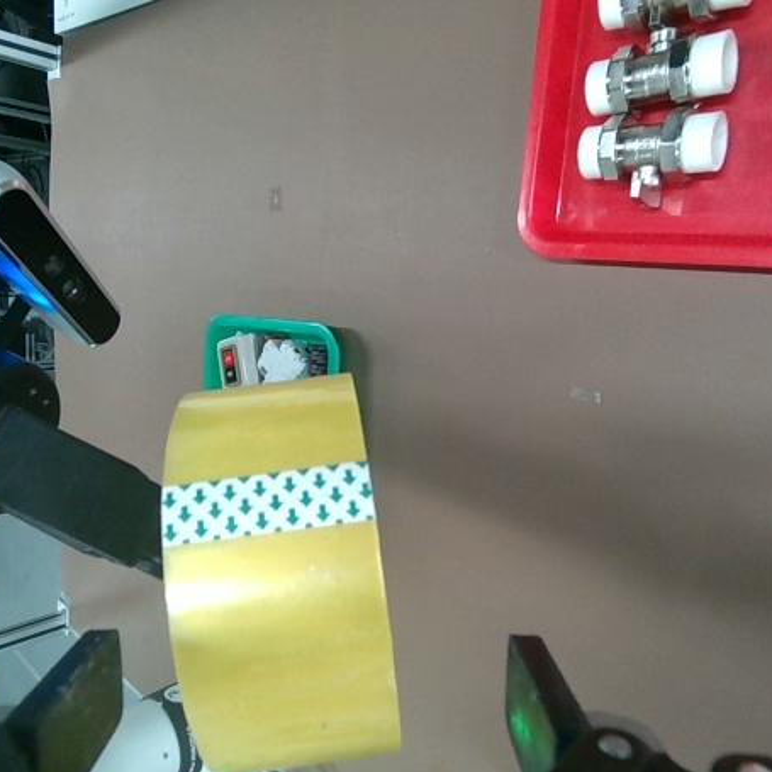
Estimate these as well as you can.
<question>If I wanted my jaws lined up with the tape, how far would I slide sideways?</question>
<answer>9 mm to the left</answer>
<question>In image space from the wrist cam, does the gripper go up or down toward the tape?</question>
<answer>up</answer>
